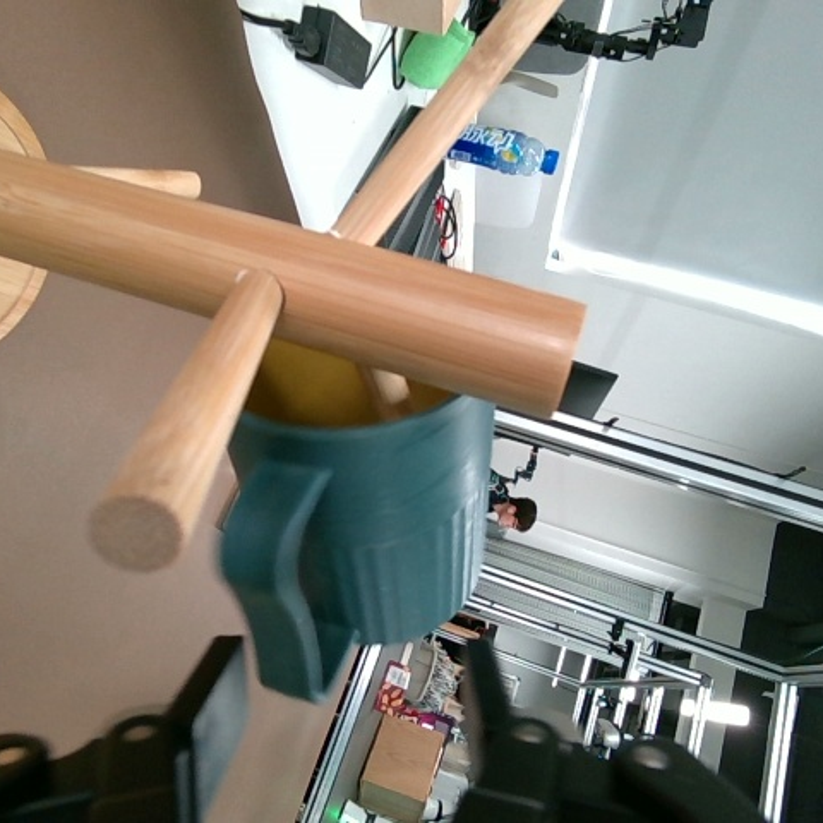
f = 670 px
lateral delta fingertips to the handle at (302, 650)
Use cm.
left by 1.3 cm
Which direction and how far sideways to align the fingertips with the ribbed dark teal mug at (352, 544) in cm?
left by 0.1 cm
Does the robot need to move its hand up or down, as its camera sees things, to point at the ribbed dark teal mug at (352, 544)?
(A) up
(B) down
A
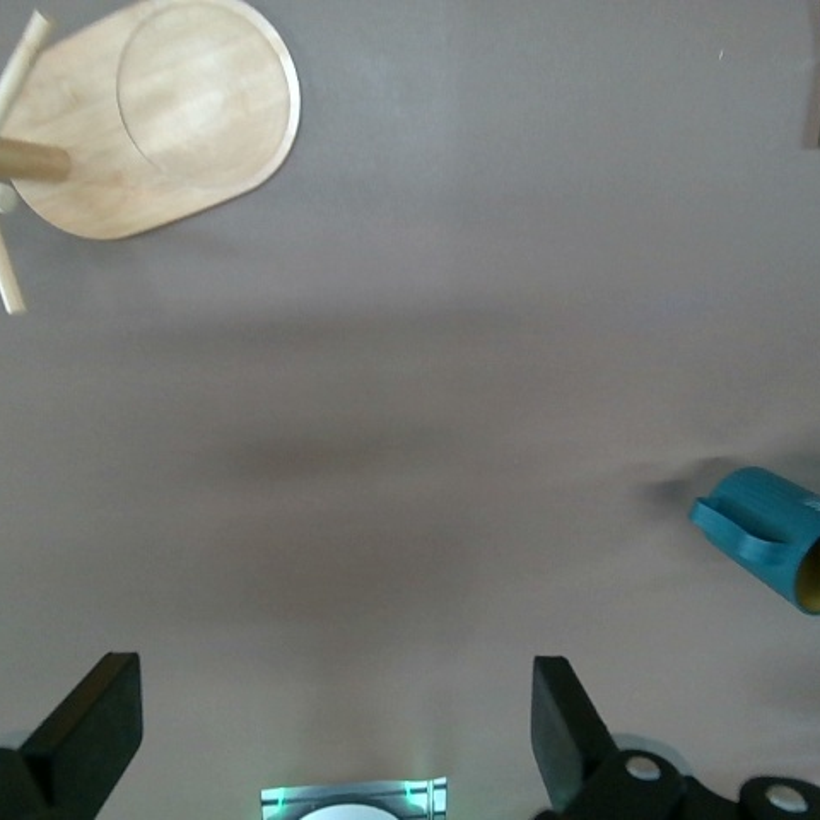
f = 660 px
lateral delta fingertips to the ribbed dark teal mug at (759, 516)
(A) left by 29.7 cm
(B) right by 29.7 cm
B
